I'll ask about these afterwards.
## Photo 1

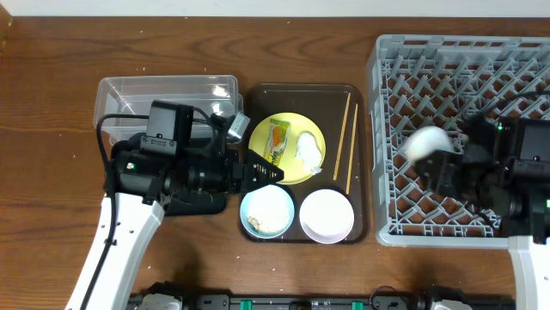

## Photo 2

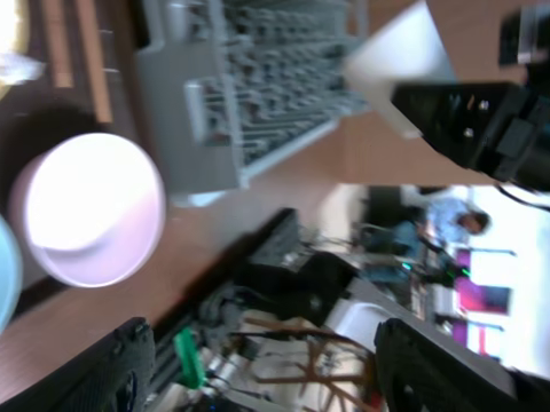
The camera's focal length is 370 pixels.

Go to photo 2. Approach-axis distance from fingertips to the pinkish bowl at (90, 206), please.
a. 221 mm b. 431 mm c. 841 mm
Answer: a.
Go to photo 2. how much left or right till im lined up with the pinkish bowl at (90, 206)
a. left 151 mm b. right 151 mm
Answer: a.
